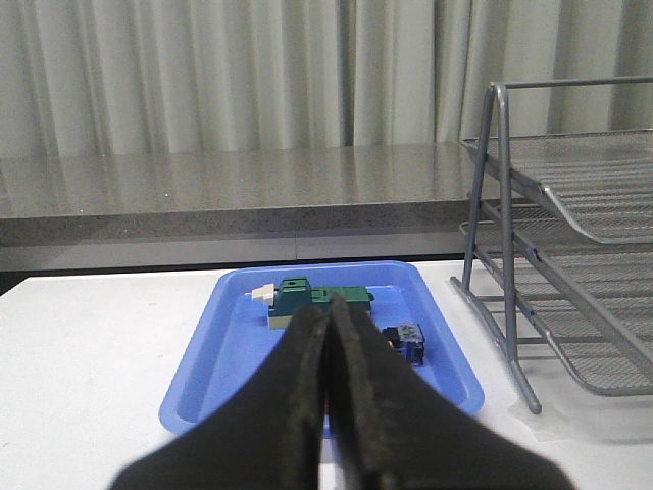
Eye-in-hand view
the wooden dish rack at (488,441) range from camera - Not found.
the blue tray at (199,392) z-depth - 45 cm.
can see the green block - YES.
